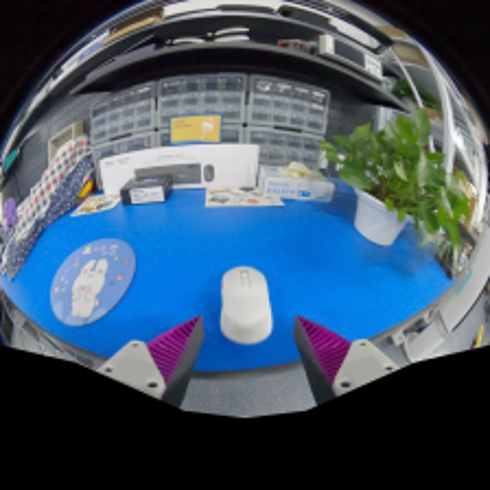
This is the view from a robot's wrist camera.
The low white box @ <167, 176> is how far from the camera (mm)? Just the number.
510
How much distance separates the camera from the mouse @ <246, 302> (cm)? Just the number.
21.8
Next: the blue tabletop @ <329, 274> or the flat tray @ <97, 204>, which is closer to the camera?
blue tabletop
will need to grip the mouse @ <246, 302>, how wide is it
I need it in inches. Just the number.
2.3
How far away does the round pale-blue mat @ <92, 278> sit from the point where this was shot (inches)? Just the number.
9.7
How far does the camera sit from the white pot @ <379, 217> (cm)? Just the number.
34.3
